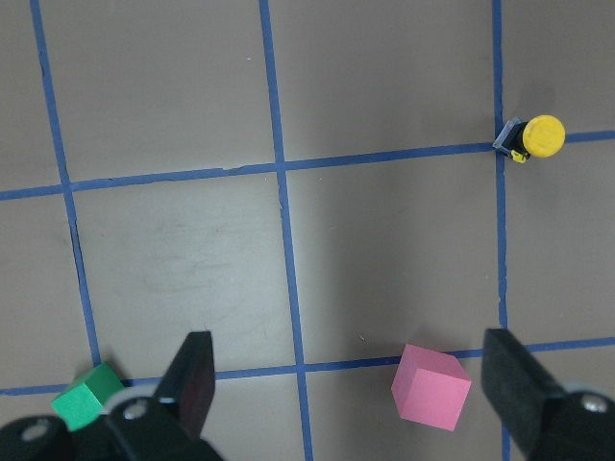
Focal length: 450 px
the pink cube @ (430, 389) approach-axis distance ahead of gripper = 27.7 centimeters
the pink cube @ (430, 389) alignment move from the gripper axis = 10.1 centimeters to the right and 18.8 centimeters down
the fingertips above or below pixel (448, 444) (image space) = above
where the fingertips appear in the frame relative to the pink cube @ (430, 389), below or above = above
